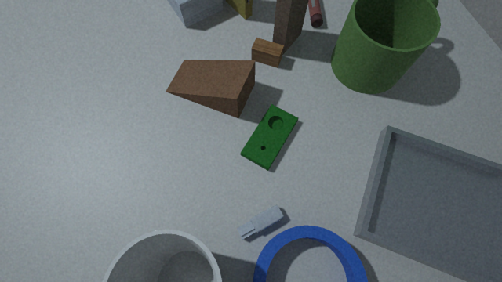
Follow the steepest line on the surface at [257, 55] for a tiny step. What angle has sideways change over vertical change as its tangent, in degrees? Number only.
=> 1
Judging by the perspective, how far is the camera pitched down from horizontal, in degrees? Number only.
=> 69
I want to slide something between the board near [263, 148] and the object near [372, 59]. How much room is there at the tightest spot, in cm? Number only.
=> 7.4
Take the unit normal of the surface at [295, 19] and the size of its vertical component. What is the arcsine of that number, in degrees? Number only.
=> 0
